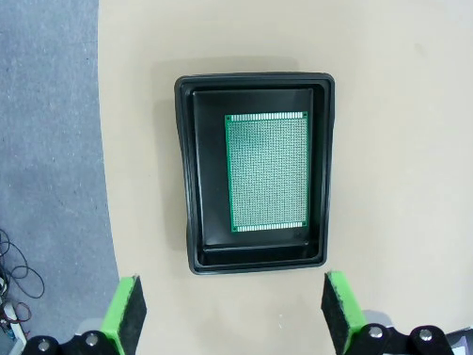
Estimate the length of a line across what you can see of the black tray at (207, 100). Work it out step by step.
Real span ≈ 13.0 cm
Edge pixels: (184, 175), (329, 169)
Span in pixels = √((329 − 184)² + (175 − 169)²) = 145 px
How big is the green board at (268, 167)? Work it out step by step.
Real span ≈ 11.9 cm
Edge pixels: (266, 113), (271, 229)
Span in pixels = √((271 − 266)² + (229 − 113)²) = 116 px
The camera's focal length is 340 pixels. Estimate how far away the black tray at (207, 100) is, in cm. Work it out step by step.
Distance from the camera = focal length × real span / span in pixels = 340 × 13.0 / 145 = 30.5 cm
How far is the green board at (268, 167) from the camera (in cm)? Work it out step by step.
Distance from the camera = focal length × real span / span in pixels = 340 × 11.9 / 116 = 34.9 cm
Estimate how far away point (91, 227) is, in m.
1.261
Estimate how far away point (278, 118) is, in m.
0.314
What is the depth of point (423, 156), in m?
0.340
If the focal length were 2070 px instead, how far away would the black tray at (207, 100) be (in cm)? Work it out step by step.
Distance from the camera = focal length × real span / span in pixels = 2070 × 13.0 / 145 = 185.6 cm
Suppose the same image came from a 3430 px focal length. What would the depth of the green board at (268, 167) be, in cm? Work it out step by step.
Distance from the camera = focal length × real span / span in pixels = 3430 × 11.9 / 116 = 351.9 cm
